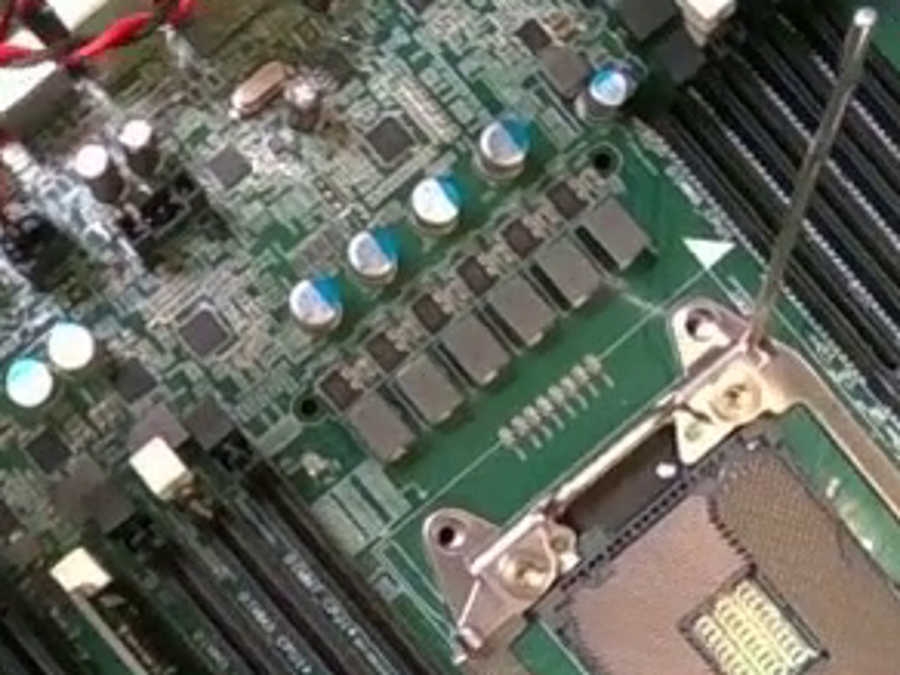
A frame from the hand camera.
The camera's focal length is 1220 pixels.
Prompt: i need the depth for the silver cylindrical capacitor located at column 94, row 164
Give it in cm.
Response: 19.8

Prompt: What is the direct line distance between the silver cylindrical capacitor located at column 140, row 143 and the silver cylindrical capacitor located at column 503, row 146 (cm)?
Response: 6.0

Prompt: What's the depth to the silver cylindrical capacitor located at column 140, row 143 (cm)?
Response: 19.8

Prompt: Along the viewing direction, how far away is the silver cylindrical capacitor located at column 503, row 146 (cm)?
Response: 20.1

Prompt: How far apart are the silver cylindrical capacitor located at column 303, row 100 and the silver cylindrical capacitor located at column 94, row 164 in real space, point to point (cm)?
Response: 3.6

